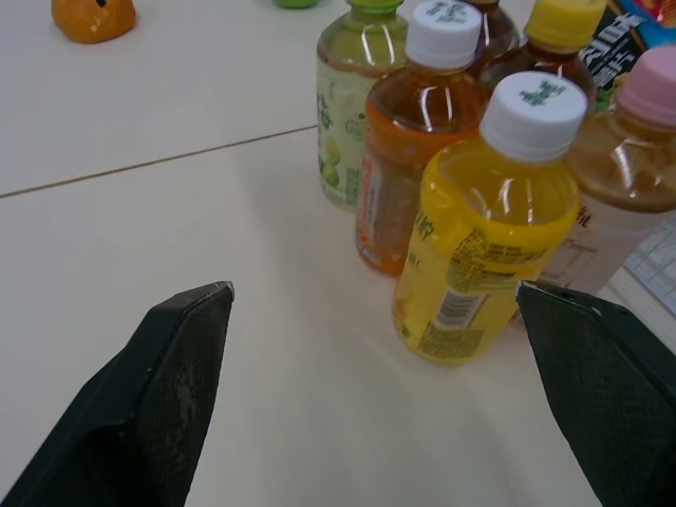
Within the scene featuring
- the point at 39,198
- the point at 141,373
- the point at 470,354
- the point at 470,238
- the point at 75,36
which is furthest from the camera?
the point at 75,36

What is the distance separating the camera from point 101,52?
459 mm

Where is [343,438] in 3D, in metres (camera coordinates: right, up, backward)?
(0.001, -0.101, -0.223)

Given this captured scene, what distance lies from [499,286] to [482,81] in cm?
12.0

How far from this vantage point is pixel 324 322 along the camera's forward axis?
0.876 ft

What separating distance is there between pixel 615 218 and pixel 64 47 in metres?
0.57

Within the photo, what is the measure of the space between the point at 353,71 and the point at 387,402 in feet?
0.62

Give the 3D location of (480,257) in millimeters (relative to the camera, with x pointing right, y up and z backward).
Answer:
(52, -2, -156)

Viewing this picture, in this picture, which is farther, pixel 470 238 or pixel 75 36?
pixel 75 36

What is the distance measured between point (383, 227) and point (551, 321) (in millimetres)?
157

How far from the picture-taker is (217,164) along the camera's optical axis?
34.5 centimetres

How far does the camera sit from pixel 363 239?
0.857 feet

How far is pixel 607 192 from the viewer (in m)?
0.17

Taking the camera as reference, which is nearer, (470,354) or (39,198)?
(470,354)

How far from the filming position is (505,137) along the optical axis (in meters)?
0.13

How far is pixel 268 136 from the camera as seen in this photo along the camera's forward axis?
0.37 m

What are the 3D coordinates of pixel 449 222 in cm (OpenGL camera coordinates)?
(4.1, 1.2, -15.9)

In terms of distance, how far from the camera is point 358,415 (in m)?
0.23

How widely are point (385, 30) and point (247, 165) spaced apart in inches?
6.57

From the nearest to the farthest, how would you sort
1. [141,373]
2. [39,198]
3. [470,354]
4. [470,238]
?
1. [141,373]
2. [470,238]
3. [470,354]
4. [39,198]

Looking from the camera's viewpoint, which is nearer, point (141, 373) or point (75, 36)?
point (141, 373)

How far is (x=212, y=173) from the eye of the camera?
33.8cm

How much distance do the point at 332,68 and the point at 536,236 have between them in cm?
15.2
